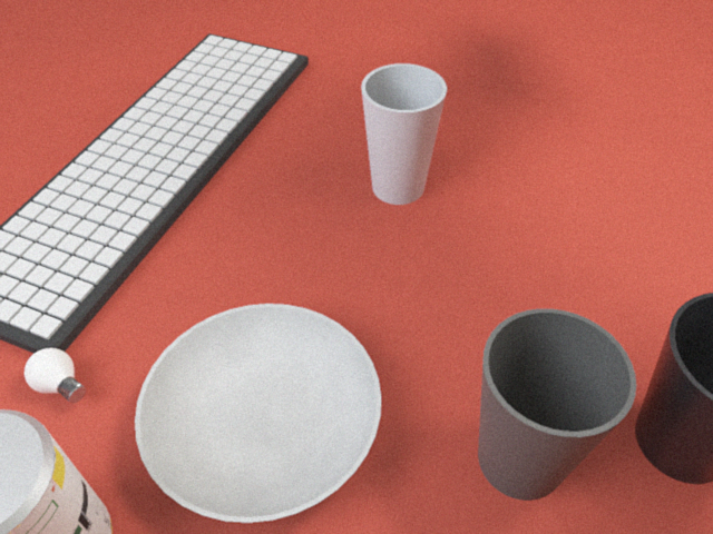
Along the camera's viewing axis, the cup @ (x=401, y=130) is 52.9cm out.
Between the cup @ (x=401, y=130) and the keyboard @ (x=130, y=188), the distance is 25.0cm.
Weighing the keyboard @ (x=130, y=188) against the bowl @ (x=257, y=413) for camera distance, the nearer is the bowl.
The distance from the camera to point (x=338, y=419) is 45.2cm.
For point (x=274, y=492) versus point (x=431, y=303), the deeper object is point (x=431, y=303).
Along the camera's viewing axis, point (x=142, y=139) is 64.0cm out.
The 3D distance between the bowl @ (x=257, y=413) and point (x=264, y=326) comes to 6.5cm.
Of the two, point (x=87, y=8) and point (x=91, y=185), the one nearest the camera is point (x=91, y=185).
